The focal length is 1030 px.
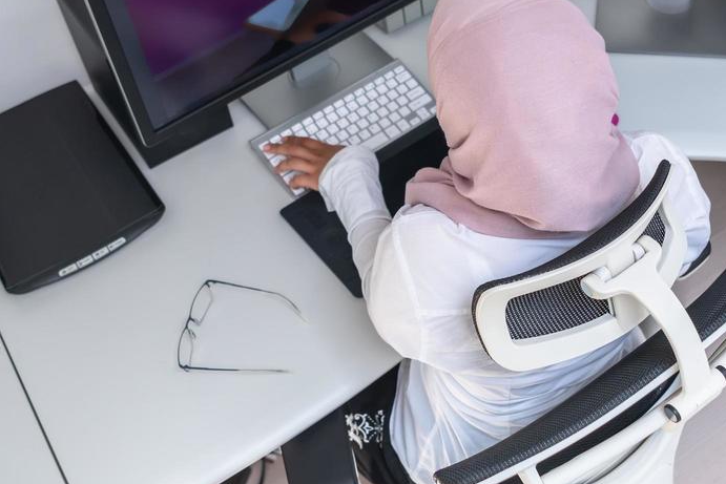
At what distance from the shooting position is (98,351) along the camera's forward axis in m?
1.44

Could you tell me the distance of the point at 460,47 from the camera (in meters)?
1.13

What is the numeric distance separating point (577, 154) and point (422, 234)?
202 millimetres

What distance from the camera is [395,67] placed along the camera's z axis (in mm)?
1658

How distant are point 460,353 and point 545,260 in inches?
6.0

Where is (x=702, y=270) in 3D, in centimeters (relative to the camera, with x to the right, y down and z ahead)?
(74, 6, 221)

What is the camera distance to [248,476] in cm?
207

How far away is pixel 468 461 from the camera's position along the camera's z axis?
1110 mm

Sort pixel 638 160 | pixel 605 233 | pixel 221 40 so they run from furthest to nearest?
1. pixel 221 40
2. pixel 638 160
3. pixel 605 233

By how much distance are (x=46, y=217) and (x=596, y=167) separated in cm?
82

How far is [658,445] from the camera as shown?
1.19 m

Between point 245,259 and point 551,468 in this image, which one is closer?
point 551,468

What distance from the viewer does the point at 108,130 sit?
1636 mm

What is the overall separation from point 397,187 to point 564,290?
1.46 feet

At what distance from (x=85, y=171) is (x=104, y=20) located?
0.32 m

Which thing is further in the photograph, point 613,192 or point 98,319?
point 98,319

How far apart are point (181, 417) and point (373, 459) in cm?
32

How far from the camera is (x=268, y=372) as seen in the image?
139 centimetres

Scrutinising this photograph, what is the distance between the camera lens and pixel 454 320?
1196 mm

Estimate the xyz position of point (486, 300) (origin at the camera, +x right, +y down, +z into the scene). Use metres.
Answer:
(0.13, 0.06, 1.07)

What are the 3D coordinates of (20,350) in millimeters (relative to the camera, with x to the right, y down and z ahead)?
(-461, 143, 1464)

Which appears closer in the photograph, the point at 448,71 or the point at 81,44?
the point at 448,71

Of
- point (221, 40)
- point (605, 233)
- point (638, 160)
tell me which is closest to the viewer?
point (605, 233)
